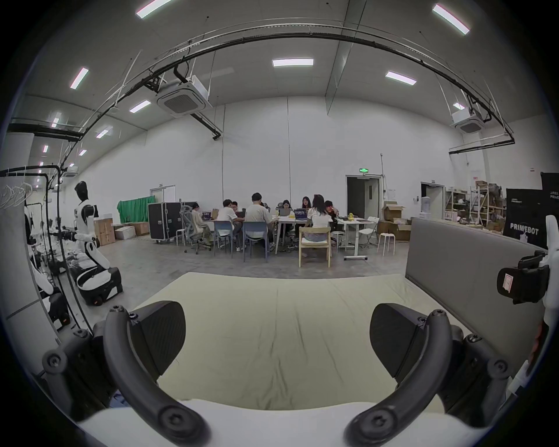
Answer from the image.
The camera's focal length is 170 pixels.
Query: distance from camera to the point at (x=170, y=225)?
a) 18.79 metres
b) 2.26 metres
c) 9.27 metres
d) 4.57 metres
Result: d)
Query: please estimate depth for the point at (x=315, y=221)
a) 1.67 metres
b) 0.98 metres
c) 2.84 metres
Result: c)
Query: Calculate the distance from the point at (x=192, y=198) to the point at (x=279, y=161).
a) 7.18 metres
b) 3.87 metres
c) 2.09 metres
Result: b)
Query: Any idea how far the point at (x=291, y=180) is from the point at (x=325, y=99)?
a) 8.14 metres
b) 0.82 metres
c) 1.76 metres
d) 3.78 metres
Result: d)
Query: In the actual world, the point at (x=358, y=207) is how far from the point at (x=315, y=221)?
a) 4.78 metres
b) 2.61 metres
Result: a)
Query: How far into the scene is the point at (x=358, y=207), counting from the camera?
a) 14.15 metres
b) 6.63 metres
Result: b)
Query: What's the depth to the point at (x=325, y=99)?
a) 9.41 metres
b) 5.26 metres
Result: b)
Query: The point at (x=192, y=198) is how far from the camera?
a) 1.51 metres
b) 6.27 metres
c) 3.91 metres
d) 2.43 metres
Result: b)
